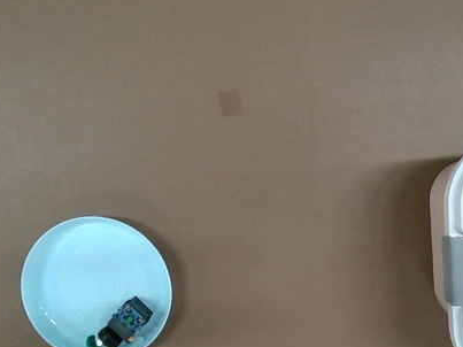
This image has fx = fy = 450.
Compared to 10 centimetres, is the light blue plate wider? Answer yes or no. Yes
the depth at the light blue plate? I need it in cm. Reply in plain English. Its depth is about 55.6 centimetres.
